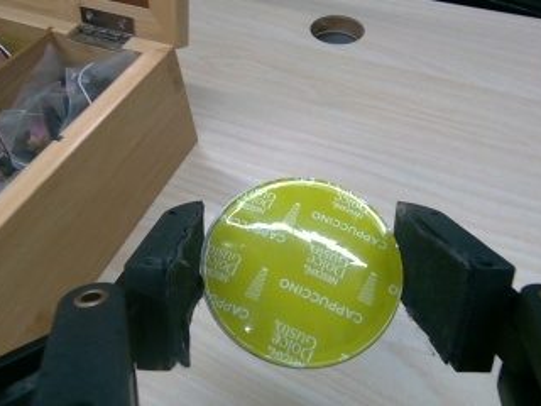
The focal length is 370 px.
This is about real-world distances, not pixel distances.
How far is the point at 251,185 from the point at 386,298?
0.529 feet

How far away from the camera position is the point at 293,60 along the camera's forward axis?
0.314 metres

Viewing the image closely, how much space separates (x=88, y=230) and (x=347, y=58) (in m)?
0.246

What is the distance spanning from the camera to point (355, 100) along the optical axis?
0.925ft

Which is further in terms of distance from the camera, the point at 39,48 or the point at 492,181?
the point at 492,181

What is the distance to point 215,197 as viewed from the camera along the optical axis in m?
0.232

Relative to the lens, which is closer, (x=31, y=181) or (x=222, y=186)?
(x=31, y=181)

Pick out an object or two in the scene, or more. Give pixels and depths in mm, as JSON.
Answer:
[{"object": "yellow-green capsule", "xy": [301, 271], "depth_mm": 84}]

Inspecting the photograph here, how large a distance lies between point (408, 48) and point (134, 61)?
0.779ft

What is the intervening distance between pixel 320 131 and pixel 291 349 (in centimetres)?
20.3

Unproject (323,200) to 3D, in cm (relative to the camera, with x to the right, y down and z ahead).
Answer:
(1.3, -0.1, 8.8)

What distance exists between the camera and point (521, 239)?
21.0 cm

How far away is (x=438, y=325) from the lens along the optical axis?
3.07 inches

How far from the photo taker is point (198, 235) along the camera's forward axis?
88mm

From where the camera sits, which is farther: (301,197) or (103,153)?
(103,153)

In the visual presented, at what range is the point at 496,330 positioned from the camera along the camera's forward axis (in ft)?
0.232

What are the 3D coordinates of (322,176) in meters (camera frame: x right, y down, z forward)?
(0.034, -0.017, 0.240)

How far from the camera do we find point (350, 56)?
12.38 inches
